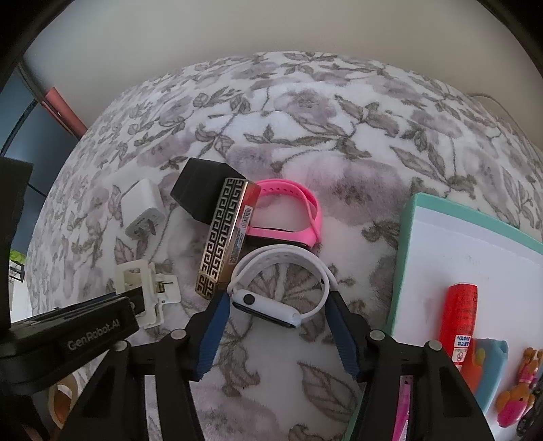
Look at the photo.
Estimate the distance between the camera and pixel (357, 173).
approx. 137 mm
Report the depth value at pixel (420, 200).
approx. 106 mm
Estimate how far from the lens pixel (197, 324) is.
approx. 78 mm
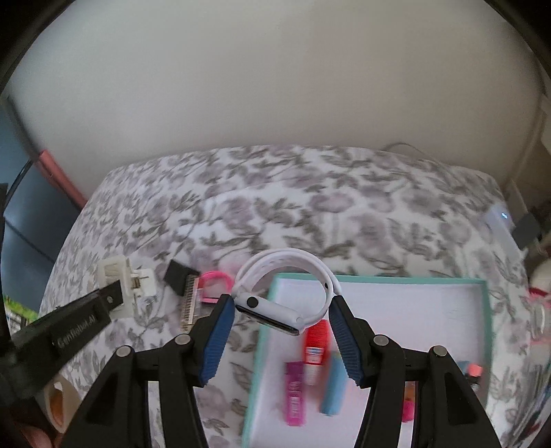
Estimate the distance between the camera and pixel (373, 85).
approx. 283 mm
Report the depth value at pixel (402, 98).
approx. 281 mm
Estimate how far from the lens pixel (259, 315) is.
approx. 106 mm
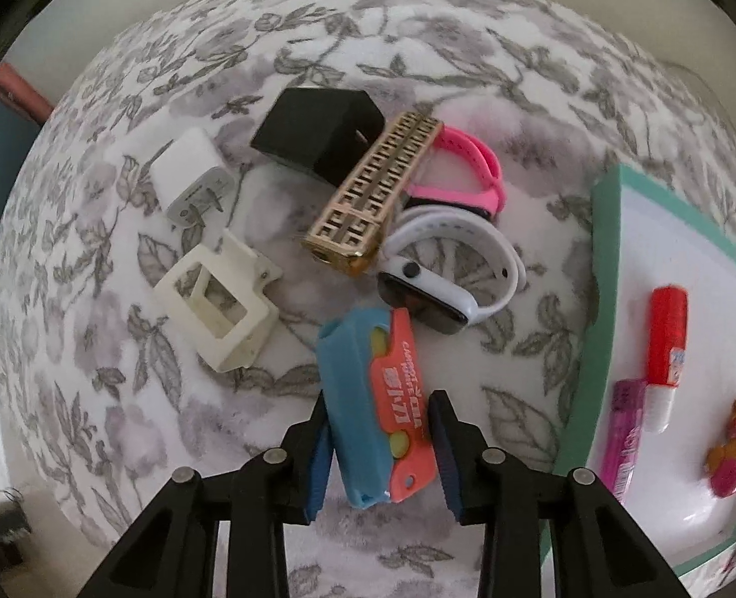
Estimate the distance between the camera and pixel (183, 429).
approx. 131 mm
Report the depth value at pixel (125, 305).
approx. 147 mm
Estimate how far from the lens pixel (473, 268) is.
approx. 131 mm
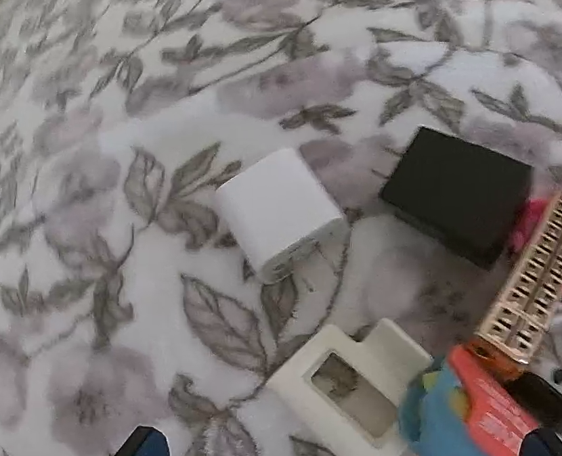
Estimate the distance between the camera and pixel (405, 172).
approx. 159 mm
Report the depth value at pixel (240, 221).
approx. 167 mm
Estimate how far from the lens pixel (163, 194) is.
approx. 212 mm
